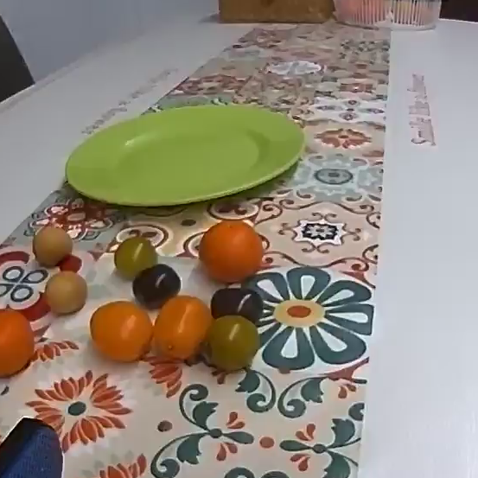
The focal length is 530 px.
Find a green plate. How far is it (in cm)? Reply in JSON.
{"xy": [193, 153], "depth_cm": 49.4}
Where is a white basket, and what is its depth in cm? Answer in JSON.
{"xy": [360, 5], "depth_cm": 104.7}
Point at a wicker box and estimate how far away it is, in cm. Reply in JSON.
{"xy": [245, 1], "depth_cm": 111.3}
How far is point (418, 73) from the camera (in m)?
0.738
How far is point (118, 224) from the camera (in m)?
0.401
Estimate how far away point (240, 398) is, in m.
0.258
